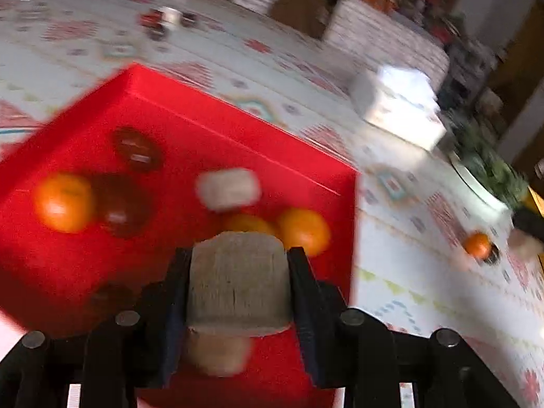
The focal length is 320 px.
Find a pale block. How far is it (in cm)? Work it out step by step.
Location: (228, 189)
Edges: (196, 195), (259, 184)
Span in pixels = √((259 − 196)² + (195 − 184)²) = 64 px
Real span ≈ 4.6 cm
Distance = focal length × real span ÷ span in pixels = 320 × 4.6 ÷ 64 = 23.0 cm
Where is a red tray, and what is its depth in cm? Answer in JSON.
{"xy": [16, 238], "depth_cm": 16.1}
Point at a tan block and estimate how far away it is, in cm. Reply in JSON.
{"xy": [236, 290], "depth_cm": 9.1}
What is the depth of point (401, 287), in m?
0.245
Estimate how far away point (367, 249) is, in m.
0.263
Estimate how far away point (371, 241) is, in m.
0.273
